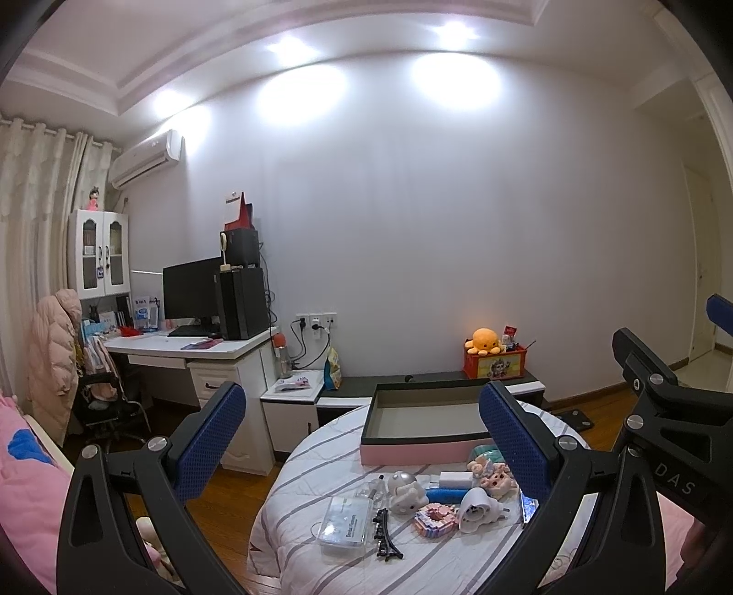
more distant: the white figurine at pixel (405, 492) or the white plug adapter at pixel (476, 507):
The white figurine.
estimated depth of point (311, 137):
1.53 m.
the pink-sided open box at pixel (426, 419) vs the white desk at pixel (201, 355) nearer camera:
The pink-sided open box.
the pink block model at pixel (433, 519) depth value:
0.27 m.
closest to lens, the white charger at pixel (454, 480) or the orange plush at pixel (488, 341):
The white charger.
distance to point (538, 370) minus distance to the black hair clip at pixel (384, 533):
1.25 m.
